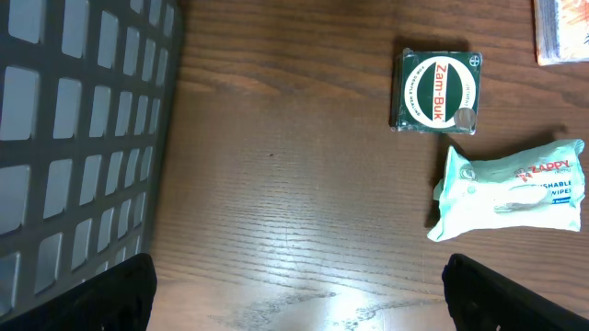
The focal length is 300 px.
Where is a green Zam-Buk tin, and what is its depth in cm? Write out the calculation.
Location: (436, 83)
Edge pixels: (434, 131), (438, 51)
Apparent size = sqrt((438 - 434)**2 + (131 - 51)**2) = 80 px
Physical size ~ 6.2 cm
Depth = focal length * physical size / apparent size = 300 * 6.2 / 80 = 23.2 cm
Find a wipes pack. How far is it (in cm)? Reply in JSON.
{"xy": [520, 189], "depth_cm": 22.4}
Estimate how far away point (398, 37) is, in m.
0.254
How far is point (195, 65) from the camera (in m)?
0.267
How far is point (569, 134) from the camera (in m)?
0.254
